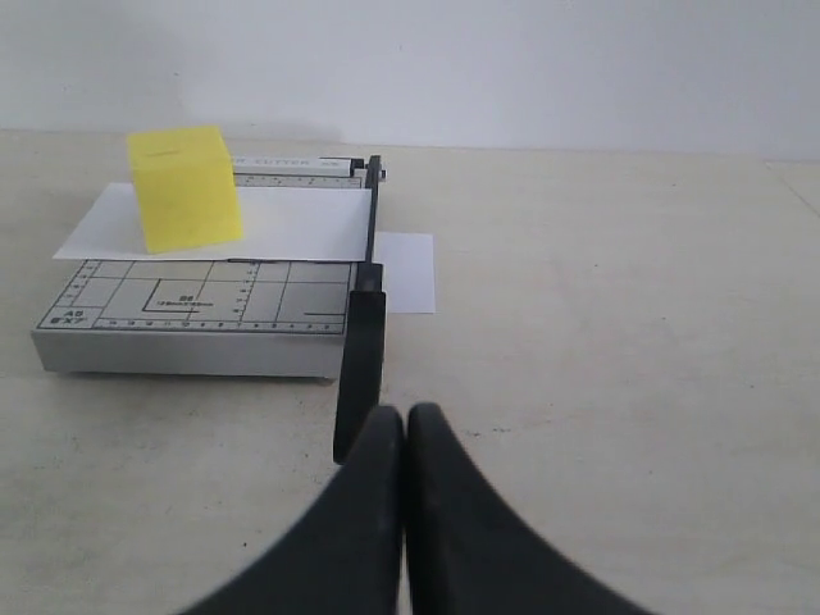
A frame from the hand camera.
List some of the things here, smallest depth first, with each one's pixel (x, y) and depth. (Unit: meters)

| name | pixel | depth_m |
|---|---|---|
| gray paper cutter | [194, 318] | 0.370 |
| yellow cube | [182, 178] | 0.403 |
| white paper sheet | [281, 223] | 0.460 |
| white paper sheet | [408, 259] | 0.496 |

